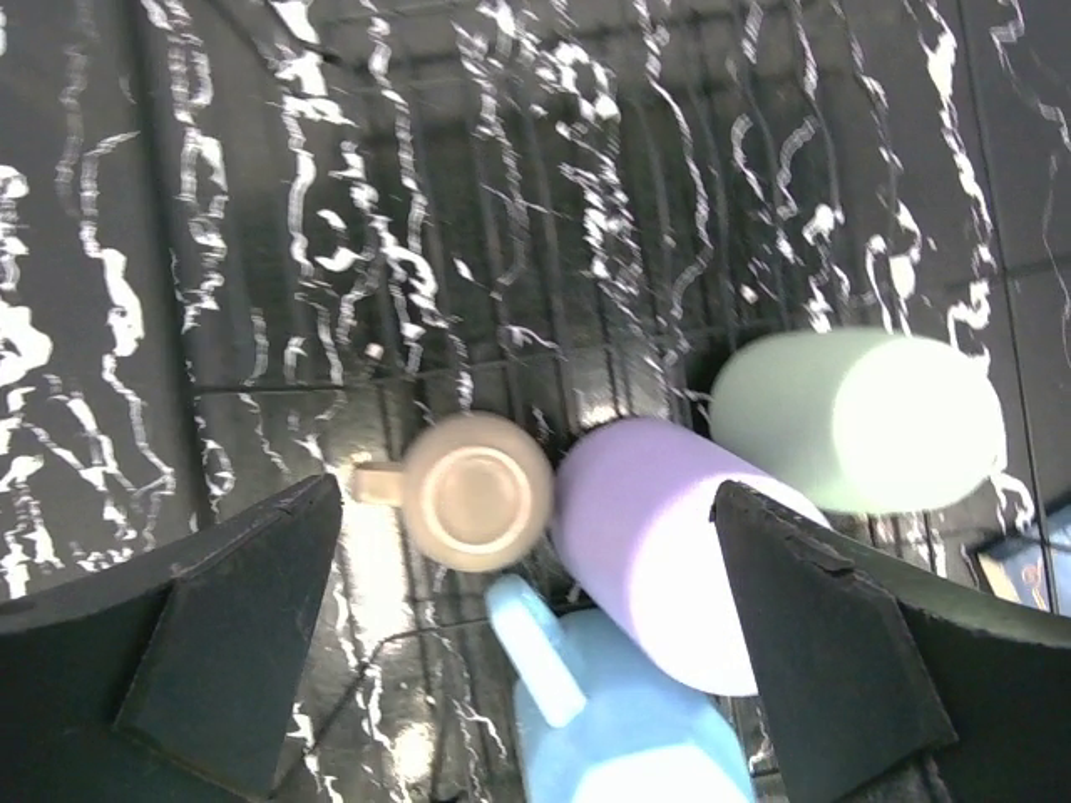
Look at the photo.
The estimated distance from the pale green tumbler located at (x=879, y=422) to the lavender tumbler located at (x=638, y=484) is 8 centimetres.
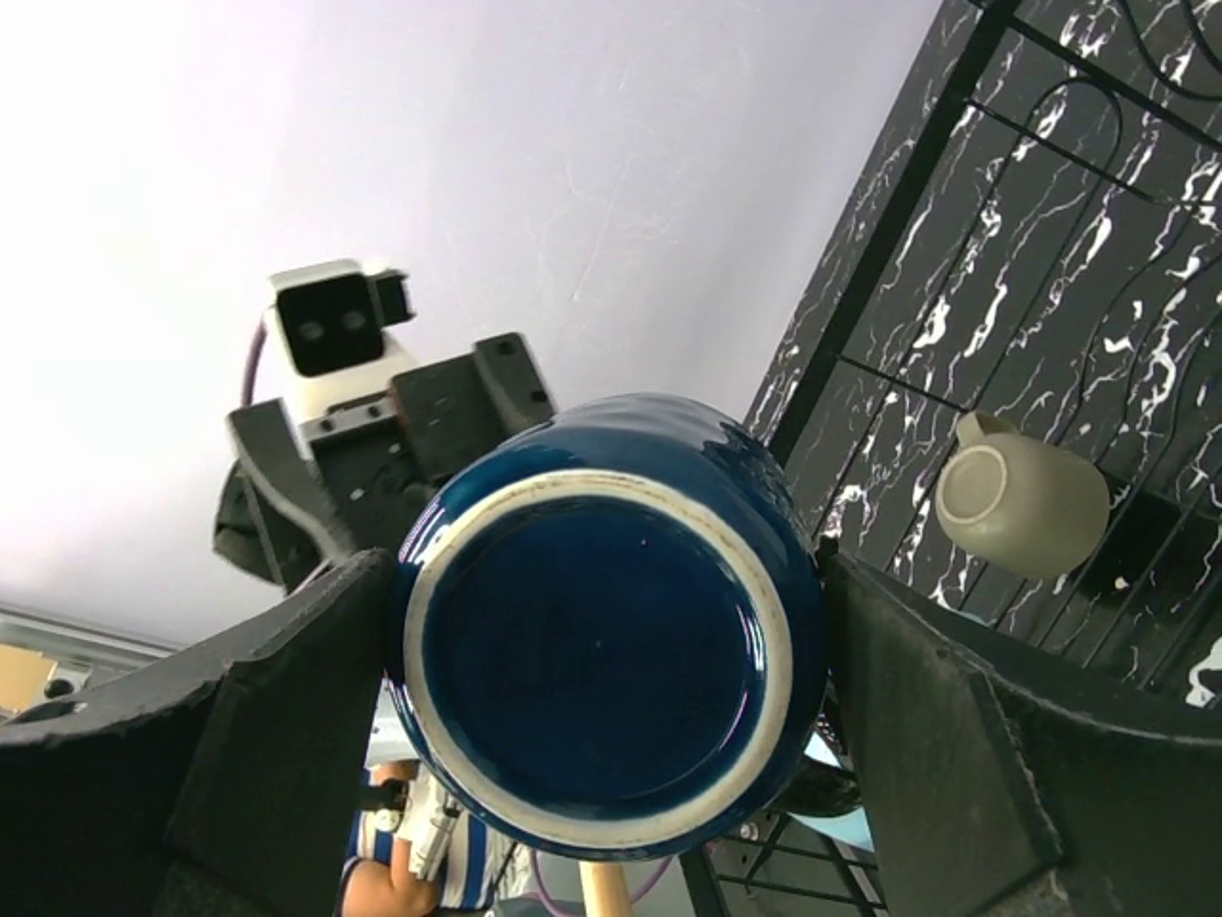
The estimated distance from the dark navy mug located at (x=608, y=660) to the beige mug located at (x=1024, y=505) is 28 centimetres.
